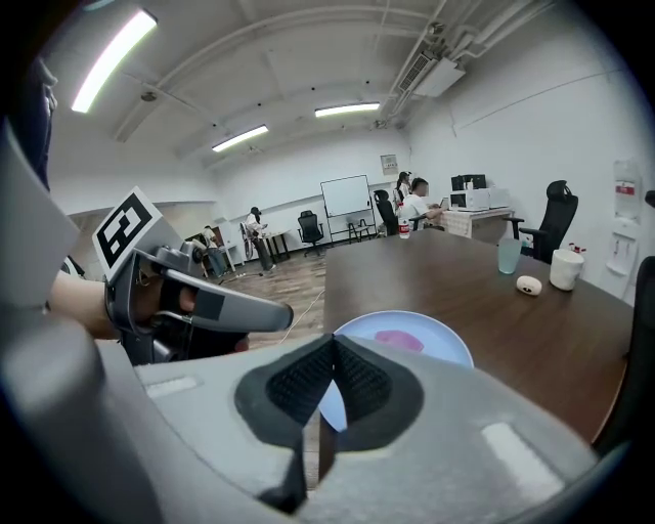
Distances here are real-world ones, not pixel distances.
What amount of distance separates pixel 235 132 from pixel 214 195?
79.64 inches

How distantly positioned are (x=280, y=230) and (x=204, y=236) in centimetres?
211.4

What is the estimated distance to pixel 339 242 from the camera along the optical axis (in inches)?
168.61

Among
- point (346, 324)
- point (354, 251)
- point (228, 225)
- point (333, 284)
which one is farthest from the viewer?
point (228, 225)

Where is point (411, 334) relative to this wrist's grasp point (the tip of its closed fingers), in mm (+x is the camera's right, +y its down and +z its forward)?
(176, 106, 174)

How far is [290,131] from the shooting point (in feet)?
10.874

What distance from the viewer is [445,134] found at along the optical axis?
227.8 cm

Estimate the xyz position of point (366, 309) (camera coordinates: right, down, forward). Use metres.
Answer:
(0.100, 0.143, 0.406)

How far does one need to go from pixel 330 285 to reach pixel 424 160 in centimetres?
448.8

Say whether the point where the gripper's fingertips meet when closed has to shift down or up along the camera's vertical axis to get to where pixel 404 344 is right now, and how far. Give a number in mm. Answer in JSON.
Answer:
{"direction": "down", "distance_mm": 118}

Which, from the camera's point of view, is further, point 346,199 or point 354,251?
point 346,199

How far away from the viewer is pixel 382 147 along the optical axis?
378.5 cm

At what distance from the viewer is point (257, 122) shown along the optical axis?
2678mm

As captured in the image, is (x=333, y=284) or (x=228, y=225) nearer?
(x=333, y=284)

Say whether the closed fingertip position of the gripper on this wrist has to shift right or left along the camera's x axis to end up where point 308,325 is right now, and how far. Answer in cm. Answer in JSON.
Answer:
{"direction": "left", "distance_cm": 21.4}

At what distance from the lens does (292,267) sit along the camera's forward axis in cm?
333.8

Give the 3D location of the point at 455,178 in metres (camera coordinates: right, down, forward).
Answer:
(1.938, -1.219, 1.857)

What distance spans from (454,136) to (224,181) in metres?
5.892

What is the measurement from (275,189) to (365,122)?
10.220ft

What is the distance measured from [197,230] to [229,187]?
5.327 feet

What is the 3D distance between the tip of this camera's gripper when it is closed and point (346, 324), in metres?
0.237

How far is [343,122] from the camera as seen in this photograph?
3304mm

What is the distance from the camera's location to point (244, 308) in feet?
0.348

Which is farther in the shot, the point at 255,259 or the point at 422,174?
the point at 255,259

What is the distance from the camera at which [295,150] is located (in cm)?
374.5

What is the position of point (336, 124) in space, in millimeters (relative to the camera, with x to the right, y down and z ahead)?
(153, -3510, 3353)

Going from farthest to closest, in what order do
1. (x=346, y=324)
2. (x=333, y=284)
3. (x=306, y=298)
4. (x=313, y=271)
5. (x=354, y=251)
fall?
(x=313, y=271) > (x=306, y=298) > (x=354, y=251) > (x=333, y=284) > (x=346, y=324)
